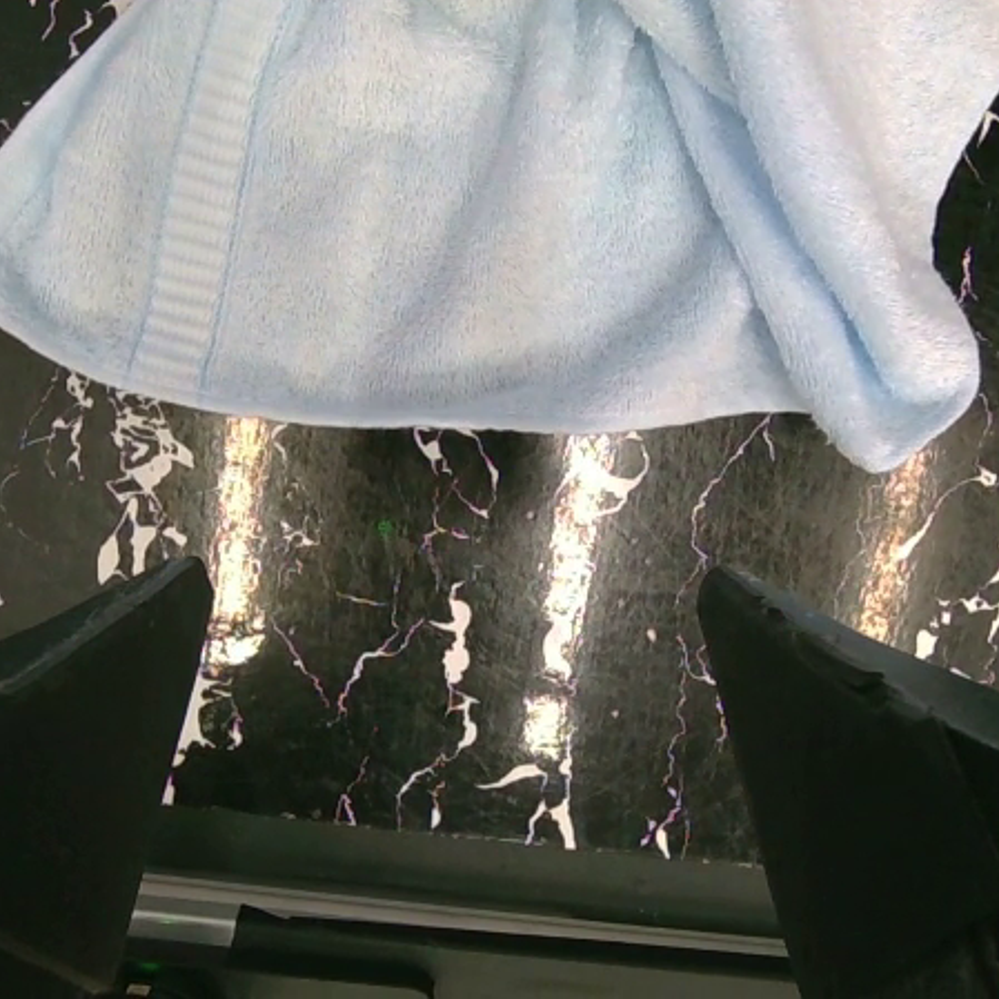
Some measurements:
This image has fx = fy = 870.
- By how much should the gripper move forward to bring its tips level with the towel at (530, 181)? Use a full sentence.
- In the gripper's forward direction, the gap from the tips to the towel at (530, 181) measures 5.6 in.
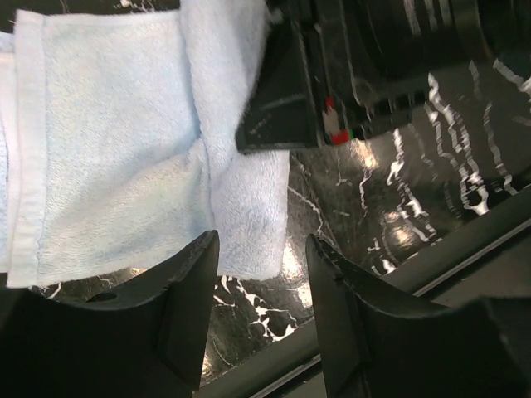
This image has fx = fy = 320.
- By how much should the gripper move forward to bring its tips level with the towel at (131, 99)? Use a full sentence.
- In the gripper's forward direction, the gap from the tips to the towel at (131, 99) measures 4.9 in.
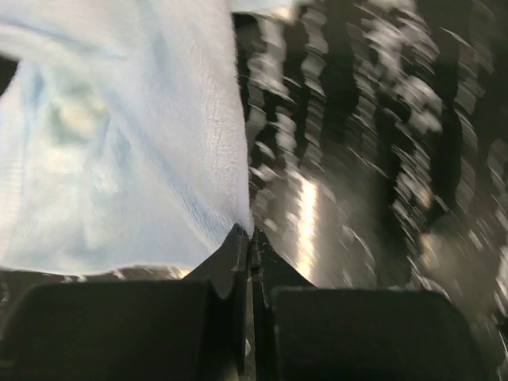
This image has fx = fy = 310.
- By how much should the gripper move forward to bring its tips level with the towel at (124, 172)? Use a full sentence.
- In the gripper's forward direction, the gap from the tips to the towel at (124, 172) measures 4.0 in.
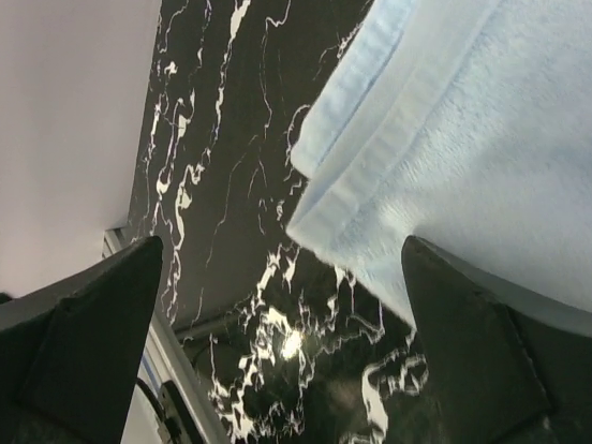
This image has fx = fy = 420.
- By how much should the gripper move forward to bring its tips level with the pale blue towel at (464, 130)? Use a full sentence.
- In the gripper's forward direction, the gap from the tips to the pale blue towel at (464, 130) measures 1.1 in.
